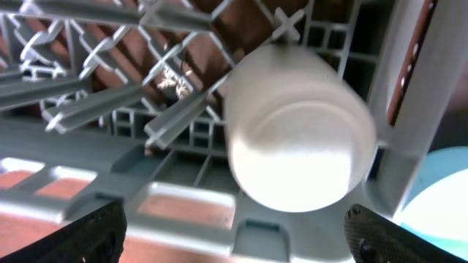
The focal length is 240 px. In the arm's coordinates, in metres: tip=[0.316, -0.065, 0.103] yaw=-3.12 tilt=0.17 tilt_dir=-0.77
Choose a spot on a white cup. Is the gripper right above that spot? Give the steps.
White cup: pixel (301, 134)
Going straight down, the gripper lands at: (250, 129)
Offset right in the image ≈ 0.025 m
Offset up in the image ≈ 0.033 m (as if seen from straight overhead; perspective puts the point's pixel below the landing spot)
Image right, in the arm's axes = (cos(yaw), sin(yaw)) = (cos(-3.12), sin(-3.12)) = (-1.000, -0.022)
Image up, in the arm's axes = (-sin(yaw), cos(yaw)) = (0.022, -1.000)
Move = offset right × image right + offset up × image up = 0.025 × (-1.000, -0.022) + 0.033 × (0.022, -1.000) = (-0.024, -0.034) m
Target = tip + move = (0.316, -0.065) + (-0.024, -0.034) = (0.292, -0.099) m
Length of the move = √((-0.024)² + (-0.034)²) = 0.042 m
Lined up (within 0.02 m)? 0.042 ≥ 0.02, so no
